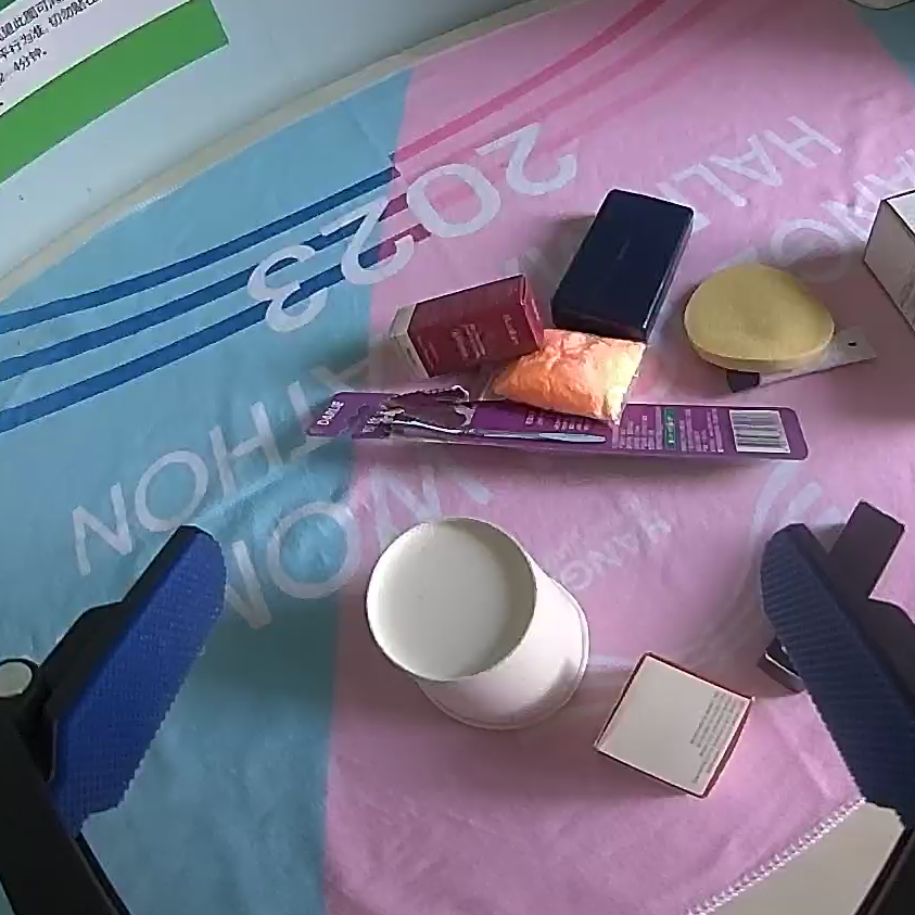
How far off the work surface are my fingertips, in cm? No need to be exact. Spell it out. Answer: fifteen centimetres
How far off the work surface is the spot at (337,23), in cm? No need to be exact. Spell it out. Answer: four centimetres
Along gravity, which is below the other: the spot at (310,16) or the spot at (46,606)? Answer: the spot at (46,606)
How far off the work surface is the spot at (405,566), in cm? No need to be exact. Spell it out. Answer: eight centimetres
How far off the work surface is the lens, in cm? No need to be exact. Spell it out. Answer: twenty-seven centimetres
